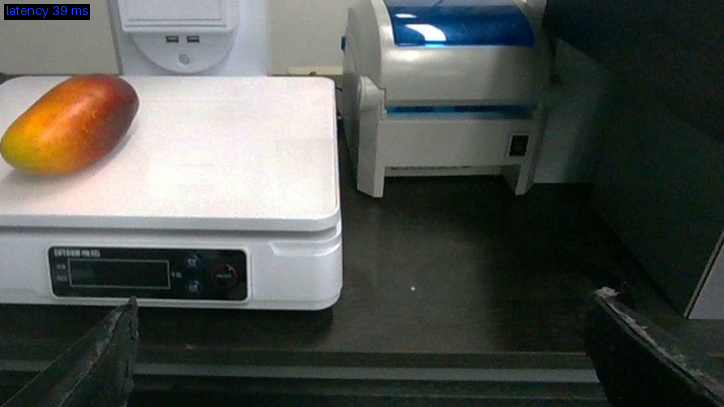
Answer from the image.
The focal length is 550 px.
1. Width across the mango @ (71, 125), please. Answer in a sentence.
I'd estimate 2.4in.
